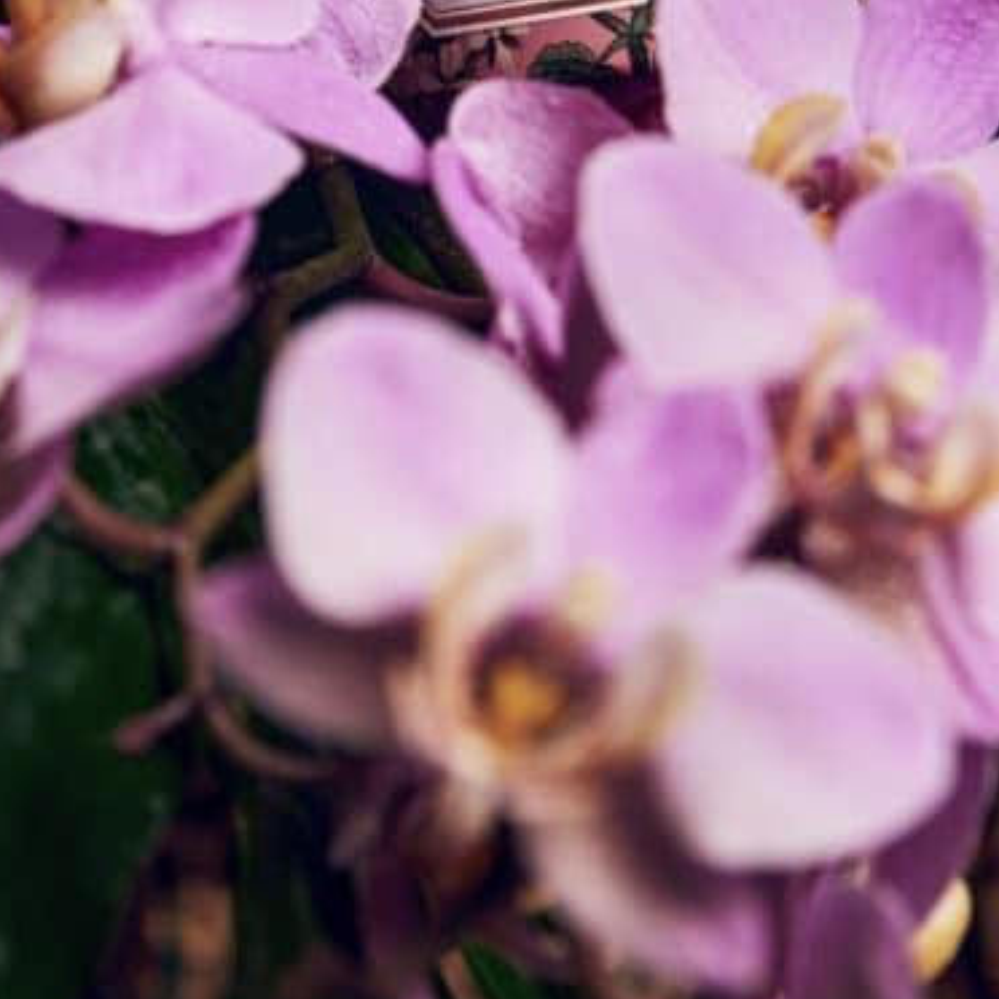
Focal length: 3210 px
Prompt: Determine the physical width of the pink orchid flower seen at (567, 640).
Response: 64 mm.

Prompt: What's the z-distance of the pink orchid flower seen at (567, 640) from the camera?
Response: 277 mm.

